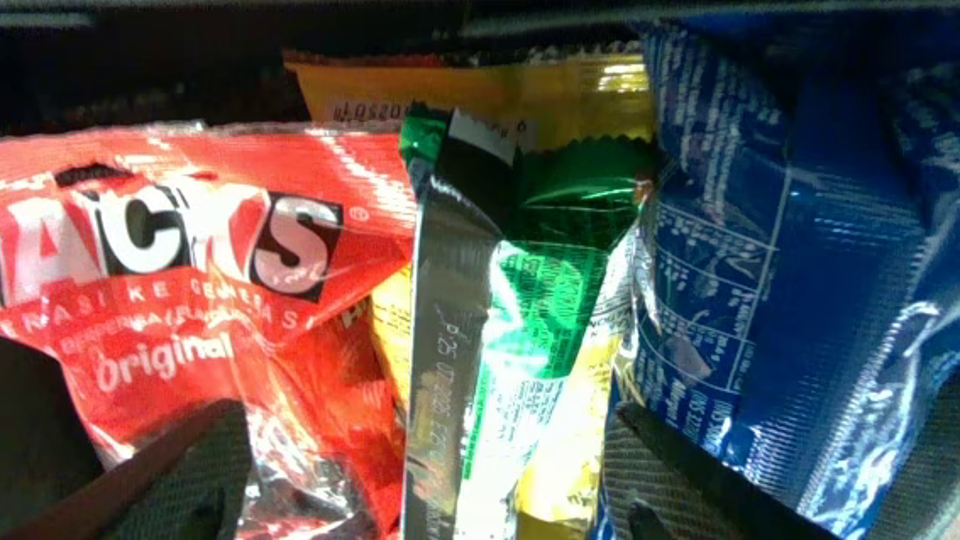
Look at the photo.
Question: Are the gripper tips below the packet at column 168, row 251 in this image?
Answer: yes

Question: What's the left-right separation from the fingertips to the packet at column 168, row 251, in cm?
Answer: left: 4.8 cm

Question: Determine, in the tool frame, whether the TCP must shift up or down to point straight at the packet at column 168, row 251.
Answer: up

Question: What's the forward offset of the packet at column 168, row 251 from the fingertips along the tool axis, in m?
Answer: 0.022 m

